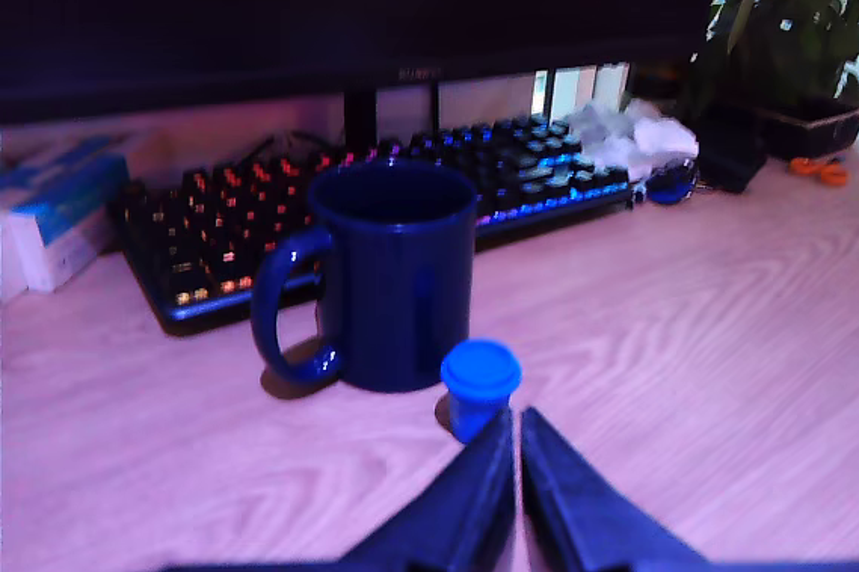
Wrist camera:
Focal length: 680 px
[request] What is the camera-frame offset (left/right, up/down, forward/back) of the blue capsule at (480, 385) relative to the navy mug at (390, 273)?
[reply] 4.1 cm to the right / 4.9 cm down / 1.3 cm back
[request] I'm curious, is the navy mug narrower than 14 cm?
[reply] yes
